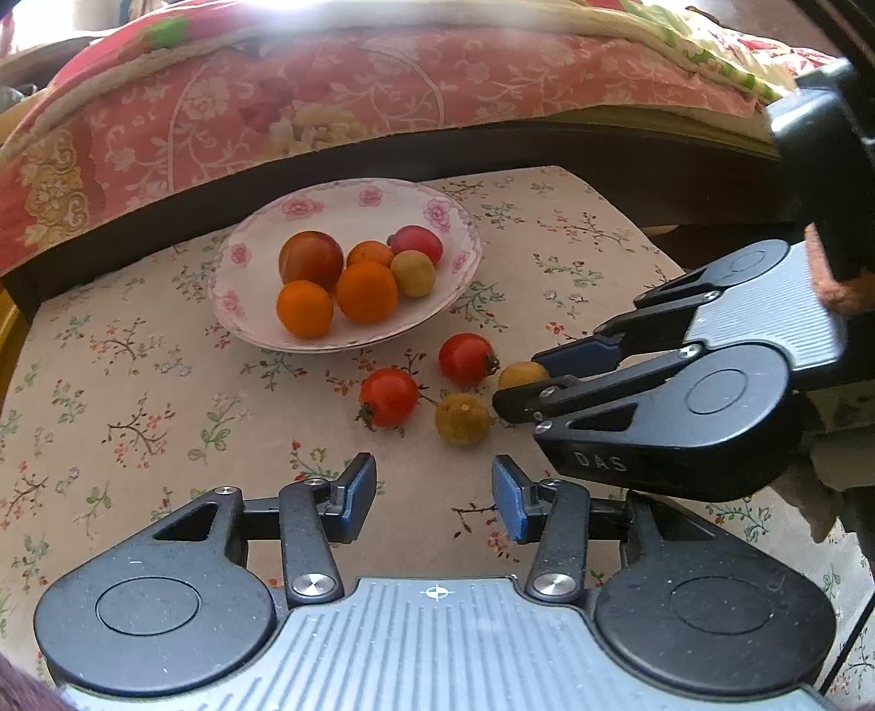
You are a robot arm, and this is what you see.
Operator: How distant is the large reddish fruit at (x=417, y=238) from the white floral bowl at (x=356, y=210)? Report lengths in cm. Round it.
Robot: About 8 cm.
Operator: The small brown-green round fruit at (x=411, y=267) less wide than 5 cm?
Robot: Yes.
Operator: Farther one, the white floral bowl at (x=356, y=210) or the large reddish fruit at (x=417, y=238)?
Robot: The white floral bowl.
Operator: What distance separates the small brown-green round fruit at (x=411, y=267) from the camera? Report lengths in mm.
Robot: About 234 mm.
